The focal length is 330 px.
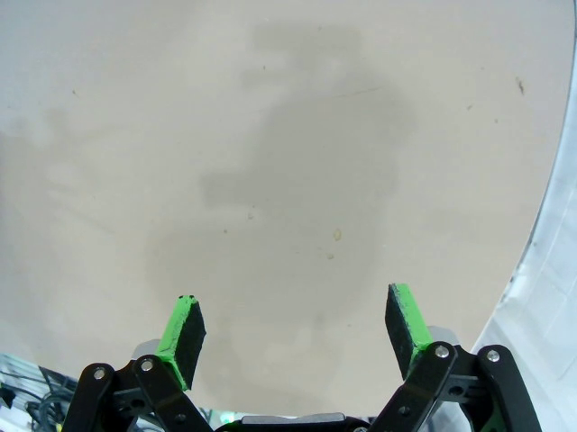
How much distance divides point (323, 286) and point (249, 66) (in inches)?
8.22

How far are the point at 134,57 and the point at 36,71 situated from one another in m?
0.11

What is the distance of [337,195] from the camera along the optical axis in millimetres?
273

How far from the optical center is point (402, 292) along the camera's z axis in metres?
0.12

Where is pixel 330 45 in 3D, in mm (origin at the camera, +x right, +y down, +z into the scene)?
(31, -135, 222)

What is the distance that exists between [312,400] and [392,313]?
12.96 inches

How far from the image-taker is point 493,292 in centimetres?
33.2

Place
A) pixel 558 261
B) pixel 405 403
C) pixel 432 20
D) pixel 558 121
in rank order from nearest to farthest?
pixel 405 403, pixel 432 20, pixel 558 121, pixel 558 261

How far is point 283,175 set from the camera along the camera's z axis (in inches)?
10.39

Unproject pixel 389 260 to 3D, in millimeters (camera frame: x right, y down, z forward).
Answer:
(97, 37, 302)

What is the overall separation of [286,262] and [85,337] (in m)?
0.27

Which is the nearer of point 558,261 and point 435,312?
point 435,312

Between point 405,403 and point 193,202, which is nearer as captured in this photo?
point 405,403

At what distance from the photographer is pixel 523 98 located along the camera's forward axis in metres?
0.24

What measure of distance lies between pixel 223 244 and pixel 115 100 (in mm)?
157

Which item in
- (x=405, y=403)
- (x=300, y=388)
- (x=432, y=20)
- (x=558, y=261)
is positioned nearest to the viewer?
(x=405, y=403)

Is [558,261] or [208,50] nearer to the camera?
[208,50]

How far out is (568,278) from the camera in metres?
0.83

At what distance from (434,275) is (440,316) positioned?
0.06 metres

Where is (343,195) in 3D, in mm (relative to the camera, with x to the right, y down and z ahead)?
(46, -23, 273)

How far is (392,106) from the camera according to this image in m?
0.24

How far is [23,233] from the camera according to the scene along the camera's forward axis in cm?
27.1

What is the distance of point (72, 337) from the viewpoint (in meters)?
0.33
